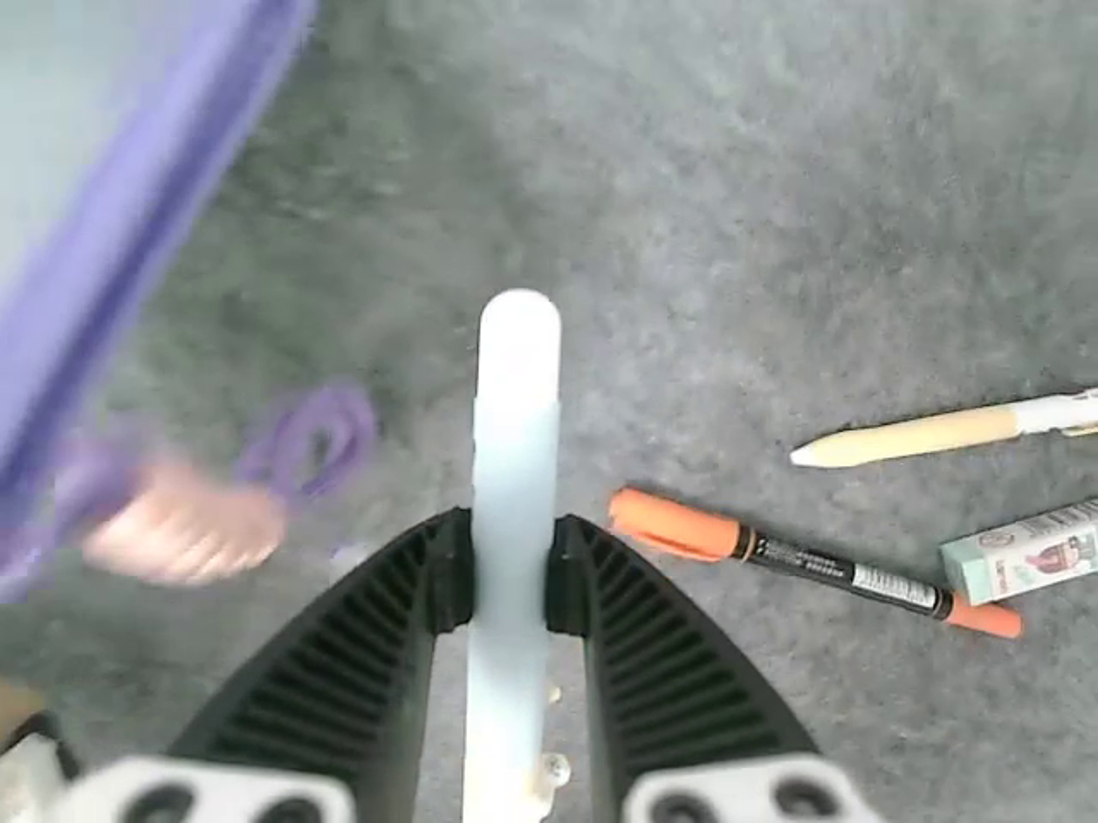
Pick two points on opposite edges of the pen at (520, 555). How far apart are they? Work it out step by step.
Real size ≈ 1.2 cm
Opposite edges: (475, 554), (546, 557)
Size in pixels = √((546 - 475)² + (557 - 554)²) = 71 px
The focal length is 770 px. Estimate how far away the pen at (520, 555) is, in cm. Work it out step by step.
Depth = focal length · real size / size in pixels = 770 · 1.2 / 71 = 13.0 cm
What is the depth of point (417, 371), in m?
0.245
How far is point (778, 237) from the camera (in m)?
0.237
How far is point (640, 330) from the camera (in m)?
0.243
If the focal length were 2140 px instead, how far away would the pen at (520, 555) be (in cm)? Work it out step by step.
Depth = focal length · real size / size in pixels = 2140 · 1.2 / 71 = 36.2 cm
